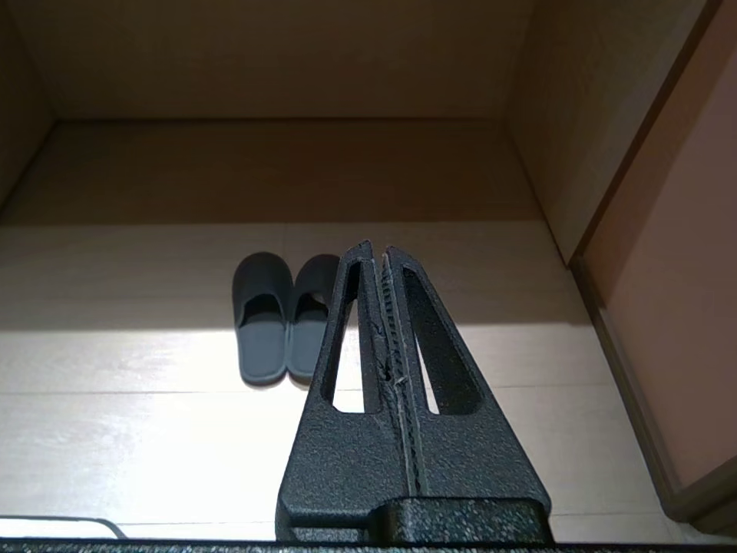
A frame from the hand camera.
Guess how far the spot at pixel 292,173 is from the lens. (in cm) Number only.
113.6
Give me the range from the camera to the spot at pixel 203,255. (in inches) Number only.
37.9
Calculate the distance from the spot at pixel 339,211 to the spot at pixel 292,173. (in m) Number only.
0.166
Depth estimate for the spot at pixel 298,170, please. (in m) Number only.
1.145
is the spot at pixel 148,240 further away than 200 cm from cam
Nope
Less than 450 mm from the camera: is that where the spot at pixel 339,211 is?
Nope
